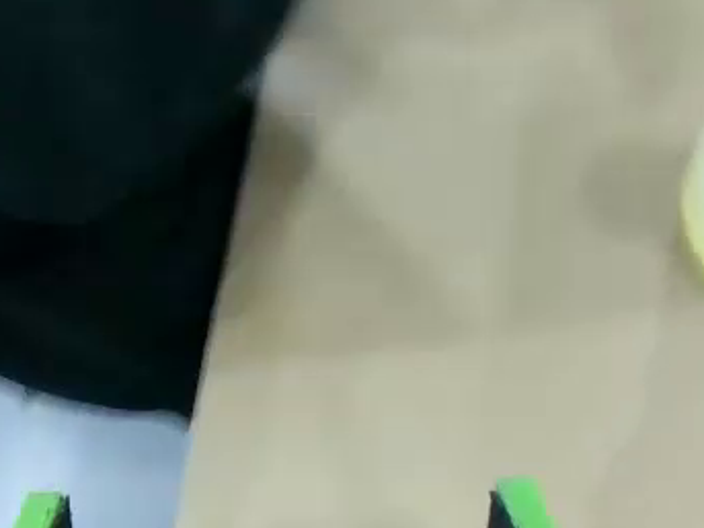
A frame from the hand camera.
Question: please estimate depth for the spot at x=380, y=321
Use m. Leave out the unit.
Answer: 0.39

Question: distance camera the spot at x=399, y=516
Use m. Leave out the unit.
Answer: 0.34

Question: how far away is the spot at x=76, y=436 from the spot at x=380, y=321
Use m. Leave out the unit.
Answer: 1.45

